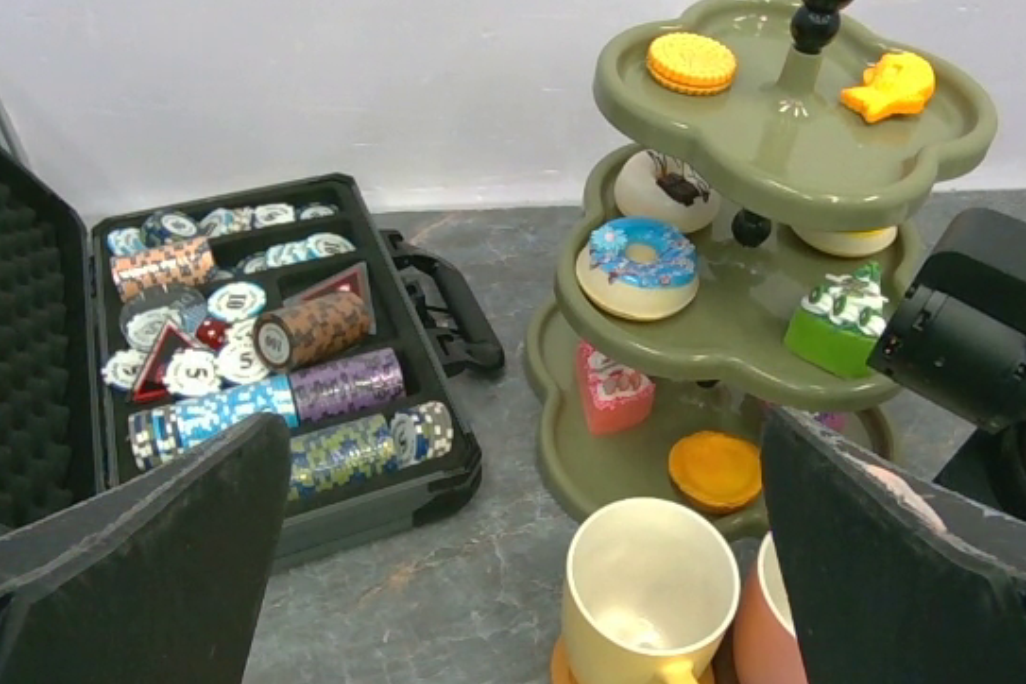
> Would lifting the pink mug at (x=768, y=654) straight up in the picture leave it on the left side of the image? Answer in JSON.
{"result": "no"}
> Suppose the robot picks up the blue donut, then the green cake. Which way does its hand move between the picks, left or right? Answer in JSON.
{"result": "right"}
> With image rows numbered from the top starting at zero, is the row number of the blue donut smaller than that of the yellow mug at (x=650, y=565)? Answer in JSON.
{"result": "yes"}
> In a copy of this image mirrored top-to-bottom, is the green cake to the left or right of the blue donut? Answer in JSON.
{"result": "right"}
